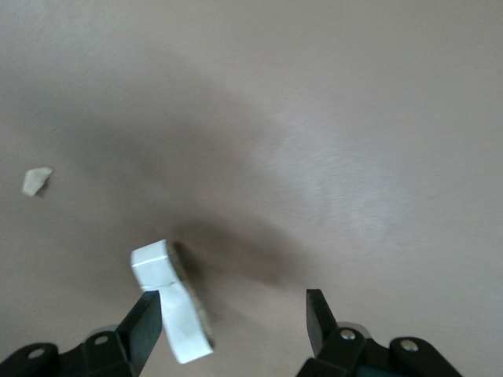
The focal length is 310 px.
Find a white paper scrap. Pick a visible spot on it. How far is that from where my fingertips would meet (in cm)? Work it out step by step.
Where the fingertips would meet: pixel (233, 300), depth ≈ 16.4 cm
White paper scrap: pixel (171, 300), depth ≈ 15.8 cm
Forward = object depth - fingertip depth = 15.8 - 16.4 = -0.6 cm
Right of the fingertips ≈ -3.2 cm
Down from the fingertips ≈ -0.2 cm
Distance = √(forward² + right² + down²) = √((-0.6)² + (-3.2)² + (-0.2)²) = 3.3 cm
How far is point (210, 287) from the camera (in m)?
0.175
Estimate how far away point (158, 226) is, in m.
0.170
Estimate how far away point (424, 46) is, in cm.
16.4
